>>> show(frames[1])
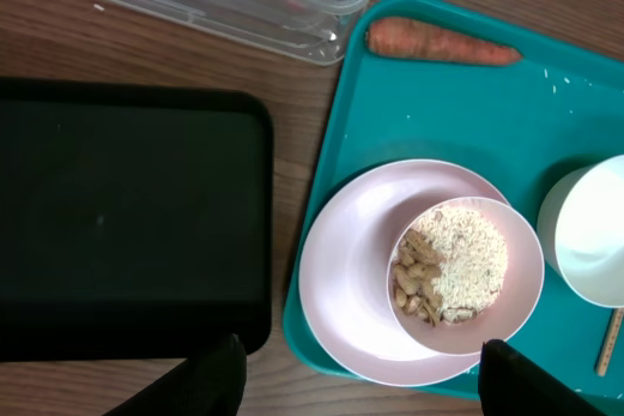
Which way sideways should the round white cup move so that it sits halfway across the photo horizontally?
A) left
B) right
A)
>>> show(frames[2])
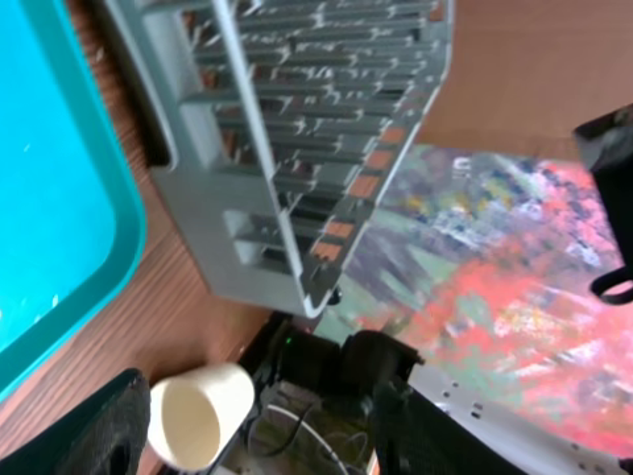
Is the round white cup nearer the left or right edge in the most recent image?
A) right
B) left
B)
